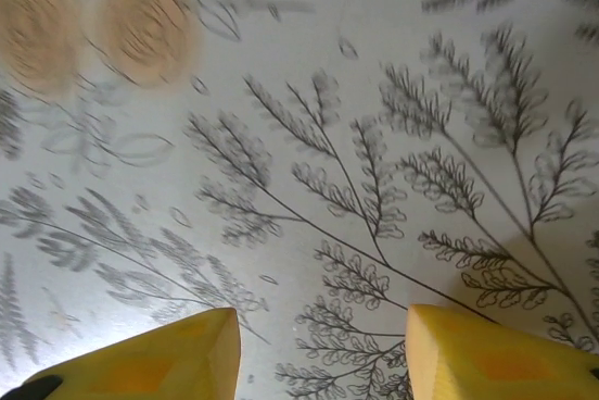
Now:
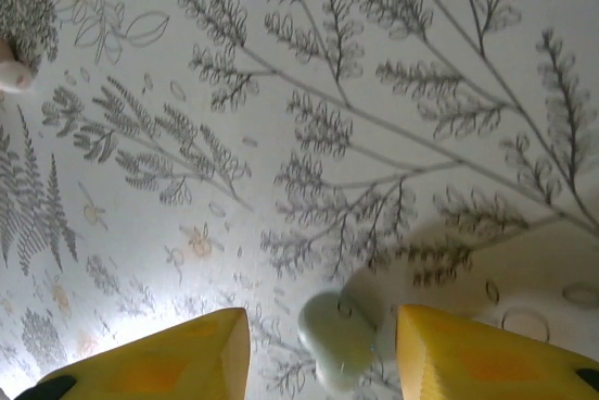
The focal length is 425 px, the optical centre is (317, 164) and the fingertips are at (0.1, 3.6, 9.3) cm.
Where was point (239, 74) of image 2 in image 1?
[259, 214]
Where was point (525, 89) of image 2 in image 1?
[573, 276]
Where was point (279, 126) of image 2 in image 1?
[304, 270]
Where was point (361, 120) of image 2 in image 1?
[400, 278]
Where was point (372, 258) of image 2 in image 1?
[404, 399]
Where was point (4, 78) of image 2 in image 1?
out of view
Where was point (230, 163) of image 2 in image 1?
[244, 296]
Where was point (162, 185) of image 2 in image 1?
[156, 304]
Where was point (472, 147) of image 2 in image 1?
[516, 317]
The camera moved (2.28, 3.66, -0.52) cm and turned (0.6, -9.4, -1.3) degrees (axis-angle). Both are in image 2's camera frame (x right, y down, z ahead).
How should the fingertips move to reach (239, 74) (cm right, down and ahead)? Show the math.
In image 1: (259, 214)
Lens distortion: small
With the camera's turn undone = (259, 214) rotated by (-0.6, 9.4, 1.3) degrees = (328, 218)
Shift in y = 218 - 74 = 144 px
Pixels from centre = 218 - 164 = 54 px
Depth = (focal length * move down - pixels from centre * move ahead) / shift = (425 * 3.66 - 54 * (-0.52)) / 144 = (1555.5 - (-28.08)) / 144 = 1583.58 / 144 = 11.0 cm
Right of the camera = (x - centre x) * depth / focal length = (239 - 317) * 11.0 / 425 = -2.0 cm
Down from the camera = (y - centre y) * depth / focal length = (74 - 164) * 11.0 / 425 = -2.3 cm
Offset = (right, down, depth) - fingertips = (-2.0, -2.3, 11.0) - (0.1, 3.6, 9.3) = (-2.1, -5.9, 1.7) cm
Would closing now pinch that exact spot? no
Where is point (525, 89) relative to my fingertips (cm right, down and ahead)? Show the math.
In image 1: (573, 276)
Lens distortion: small
With the camera's turn undone = (573, 276) rotated by (-0.6, 9.4, 1.3) degrees = (677, 303)
Shift in y = 303 - 89 = 214 px
Pixels from centre = 303 - 164 = 139 px
Depth = (focal length * move down - pixels from centre * move ahead) / shift = (425 * 3.66 - 139 * (-0.52)) / 214 = (1555.5 - (-72.28)) / 214 = 1627.78 / 214 = 7.6 cm
Right of the camera = (x - centre x) * depth / focal length = (525 - 317) * 7.6 / 425 = 3.7 cm
Down from the camera = (y - centre y) * depth / focal length = (89 - 164) * 7.6 / 425 = -1.3 cm
Offset = (right, down, depth) - fingertips = (3.7, -1.3, 7.6) - (0.1, 3.6, 9.3) = (3.6, -4.9, -1.7) cm
Would closing now pinch that exact spot? no
